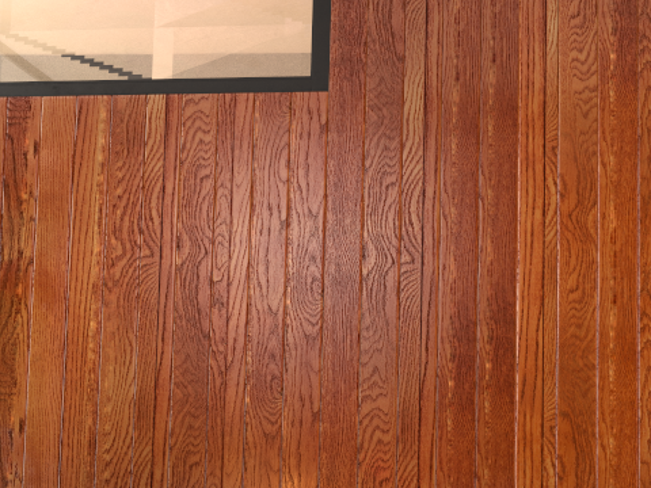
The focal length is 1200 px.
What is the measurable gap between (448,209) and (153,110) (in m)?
1.00

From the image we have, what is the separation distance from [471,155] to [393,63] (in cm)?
38

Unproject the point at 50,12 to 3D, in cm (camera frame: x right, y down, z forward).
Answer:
(-91, -77, 405)

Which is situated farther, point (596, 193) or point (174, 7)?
point (174, 7)

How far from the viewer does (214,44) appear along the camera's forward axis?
3939 millimetres

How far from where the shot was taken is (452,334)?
3639mm

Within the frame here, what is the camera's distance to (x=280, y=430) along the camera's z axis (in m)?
3.68

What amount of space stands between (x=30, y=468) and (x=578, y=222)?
1872 millimetres

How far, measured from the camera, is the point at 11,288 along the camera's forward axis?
153 inches

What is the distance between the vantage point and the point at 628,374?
354cm

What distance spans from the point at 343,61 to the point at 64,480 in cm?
159

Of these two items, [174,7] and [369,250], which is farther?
[174,7]

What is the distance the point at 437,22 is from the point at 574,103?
0.50 meters

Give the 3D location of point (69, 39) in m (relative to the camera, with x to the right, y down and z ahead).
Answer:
(-0.85, -0.67, 4.02)

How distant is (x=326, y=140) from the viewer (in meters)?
3.80

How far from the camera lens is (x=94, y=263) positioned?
3857mm

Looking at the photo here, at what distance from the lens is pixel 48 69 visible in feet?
13.2

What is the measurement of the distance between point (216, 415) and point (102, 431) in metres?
0.37

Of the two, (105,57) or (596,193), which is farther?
(105,57)

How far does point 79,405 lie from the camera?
12.5ft

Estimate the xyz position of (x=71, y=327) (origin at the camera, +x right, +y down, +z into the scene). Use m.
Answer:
(-0.81, 0.27, 3.84)
